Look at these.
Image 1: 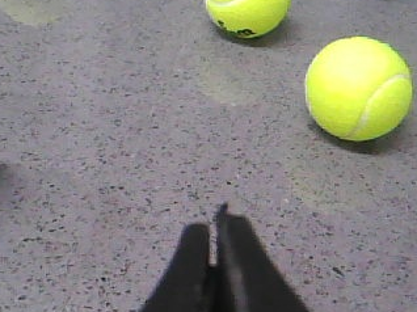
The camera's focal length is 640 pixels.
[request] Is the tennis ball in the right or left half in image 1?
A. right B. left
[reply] A
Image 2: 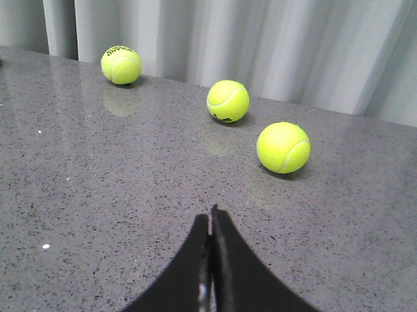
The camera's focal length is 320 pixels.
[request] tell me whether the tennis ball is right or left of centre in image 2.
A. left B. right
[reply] B
